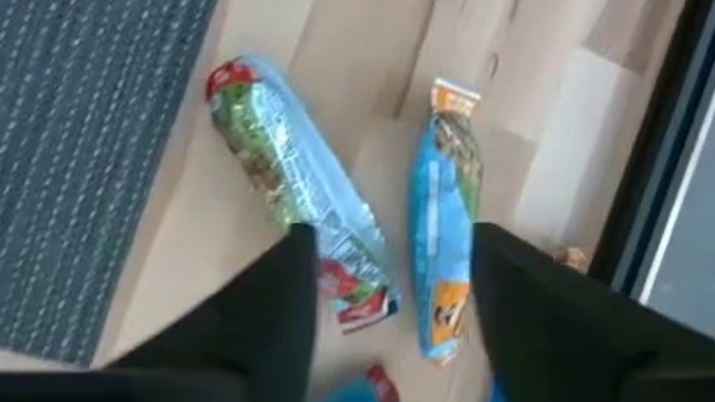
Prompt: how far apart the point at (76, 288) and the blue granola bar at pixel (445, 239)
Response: 16.4cm

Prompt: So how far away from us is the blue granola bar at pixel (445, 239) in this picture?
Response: 26.0cm

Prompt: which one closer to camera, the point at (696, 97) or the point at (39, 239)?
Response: The point at (39, 239)

